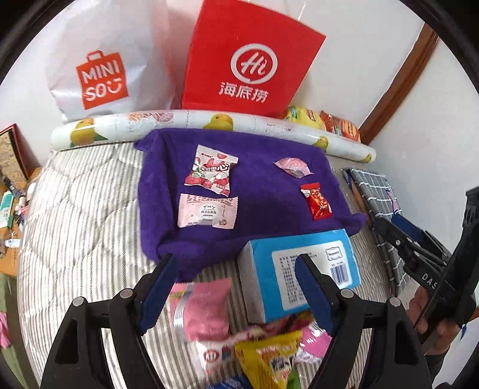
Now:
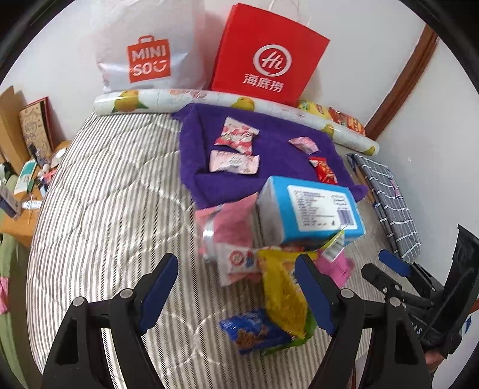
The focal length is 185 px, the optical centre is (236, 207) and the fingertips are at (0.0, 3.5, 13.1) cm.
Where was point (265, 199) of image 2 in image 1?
[244, 268]
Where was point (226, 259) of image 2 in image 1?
[199, 357]
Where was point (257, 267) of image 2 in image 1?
[235, 357]
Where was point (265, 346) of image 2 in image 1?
out of view
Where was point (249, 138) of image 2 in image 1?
[226, 173]
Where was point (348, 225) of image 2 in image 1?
[343, 282]
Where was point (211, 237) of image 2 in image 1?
[183, 329]
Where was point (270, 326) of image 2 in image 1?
out of view
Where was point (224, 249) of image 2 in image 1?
[197, 347]
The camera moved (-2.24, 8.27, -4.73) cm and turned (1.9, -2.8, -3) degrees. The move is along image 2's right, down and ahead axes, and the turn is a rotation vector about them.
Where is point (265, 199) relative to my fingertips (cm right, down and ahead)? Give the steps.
Same point in image 1: (244, 268)
Lens distortion: small
With the camera's turn undone = (244, 268) rotated by (-1.9, 2.8, 3) degrees = (250, 276)
Parallax in y = 276 − 199 = 77 px
Pixels from centre = 276 − 207 = 69 px
Depth = (focal length × move down − pixels from centre × move ahead) / parallax = (185 × 8.27 − 69 × (-4.73)) / 77 = (1529.95 − (-326.37)) / 77 = 1856.32 / 77 = 24.1 cm
Right of the camera = (x − centre x) × depth / focal length = (265 − 236) × 24.1 / 185 = 3.8 cm
Down from the camera = (y − centre y) × depth / focal length = (199 − 207) × 24.1 / 185 = -1.0 cm
From the fingertips = (right, down, depth) − fingertips = (3.8, -1.0, 24.1) − (0.0, 3.5, 13.1) = (3.8, -4.5, 11.0) cm
Between the fingers? no
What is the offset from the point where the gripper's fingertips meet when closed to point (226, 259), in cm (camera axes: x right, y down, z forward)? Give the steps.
Same point in image 1: (199, 357)
Lens distortion: too large to triangulate
Estimated depth ≈ 16.1 cm
Right of the camera = (x − centre x) × depth / focal length = (226 − 236) × 16.1 / 185 = -0.9 cm
Down from the camera = (y − centre y) × depth / focal length = (259 − 207) × 16.1 / 185 = 4.5 cm
From the fingertips = (right, down, depth) − fingertips = (-0.9, 4.5, 16.1) − (0.0, 3.5, 13.1) = (-0.9, 1.0, 3.0) cm
Between the fingers? no
